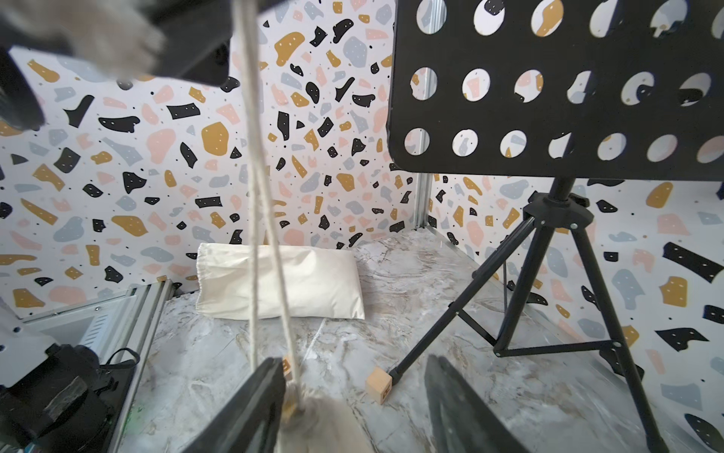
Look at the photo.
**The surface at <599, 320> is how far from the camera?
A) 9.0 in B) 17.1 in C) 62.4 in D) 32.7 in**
B

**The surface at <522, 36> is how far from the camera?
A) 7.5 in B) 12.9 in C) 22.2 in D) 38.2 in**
A

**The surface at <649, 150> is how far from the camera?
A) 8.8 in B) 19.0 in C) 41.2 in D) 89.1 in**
A

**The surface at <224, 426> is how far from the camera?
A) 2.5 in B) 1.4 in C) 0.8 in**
A

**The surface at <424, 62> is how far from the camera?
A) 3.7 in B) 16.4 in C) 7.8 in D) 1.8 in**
C

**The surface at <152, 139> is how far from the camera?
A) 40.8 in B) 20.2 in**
B

